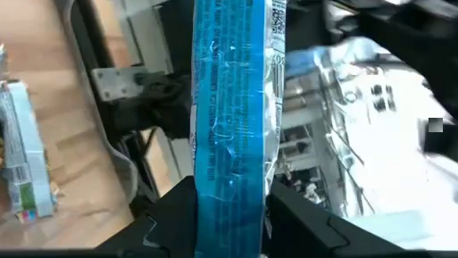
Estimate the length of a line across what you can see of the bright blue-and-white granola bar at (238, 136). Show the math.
Real size ~ 2.9 cm
Edge pixels: (192, 135), (279, 137)
Apparent size = sqrt((279 - 192)**2 + (137 - 135)**2) = 87 px
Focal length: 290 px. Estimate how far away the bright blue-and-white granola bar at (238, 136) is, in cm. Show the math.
Depth = focal length * real size / apparent size = 290 * 2.9 / 87 = 9.7 cm
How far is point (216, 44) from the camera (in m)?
0.10
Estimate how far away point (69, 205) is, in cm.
34.9
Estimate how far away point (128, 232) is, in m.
0.07
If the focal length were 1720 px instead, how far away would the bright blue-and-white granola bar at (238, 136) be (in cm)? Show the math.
Depth = focal length * real size / apparent size = 1720 * 2.9 / 87 = 57.3 cm
